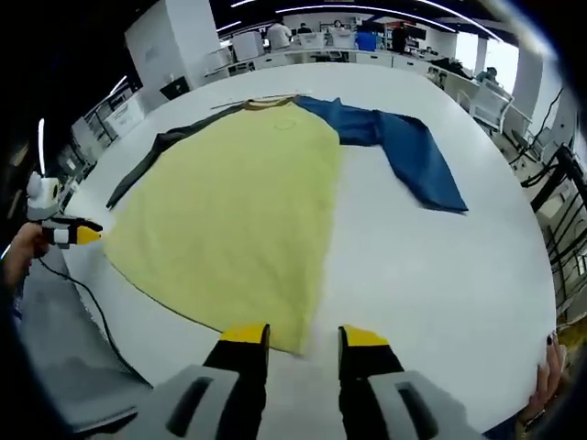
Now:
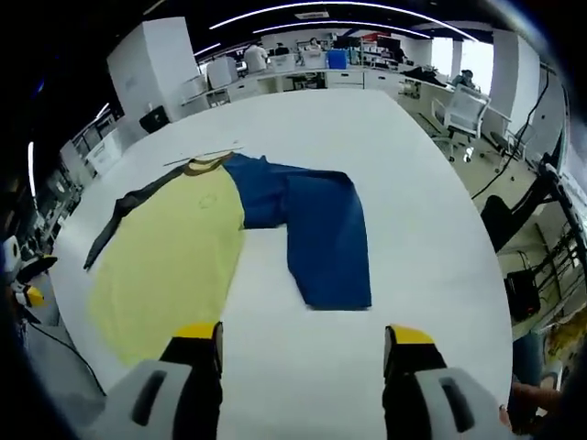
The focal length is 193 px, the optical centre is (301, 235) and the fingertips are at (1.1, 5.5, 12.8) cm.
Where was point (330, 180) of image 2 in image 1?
[407, 122]
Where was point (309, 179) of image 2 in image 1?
[394, 117]
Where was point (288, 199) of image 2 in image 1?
[381, 127]
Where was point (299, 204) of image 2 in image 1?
[393, 132]
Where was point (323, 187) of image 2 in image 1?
[406, 125]
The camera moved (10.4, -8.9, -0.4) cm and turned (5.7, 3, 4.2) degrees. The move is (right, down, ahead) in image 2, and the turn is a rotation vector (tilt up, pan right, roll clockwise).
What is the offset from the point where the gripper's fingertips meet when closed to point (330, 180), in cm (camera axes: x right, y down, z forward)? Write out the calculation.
In image 1: (407, 122)
Lens distortion: too large to triangulate
Depth: about 26.5 cm
Right of the camera: about 4.2 cm
Down from the camera: about -7.9 cm
From the fingertips = (right, down, depth) - fingertips = (4.2, -7.9, 26.5) - (1.1, 5.5, 12.8) = (3.1, -13.4, 13.7) cm
Between the fingers? no
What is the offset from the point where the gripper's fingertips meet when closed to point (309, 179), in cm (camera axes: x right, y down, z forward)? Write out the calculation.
In image 1: (394, 117)
Lens distortion: too large to triangulate
Depth: about 26.0 cm
Right of the camera: about 1.2 cm
Down from the camera: about -7.8 cm
From the fingertips = (right, down, depth) - fingertips = (1.2, -7.8, 26.0) - (1.1, 5.5, 12.8) = (0.1, -13.3, 13.2) cm
Between the fingers? no
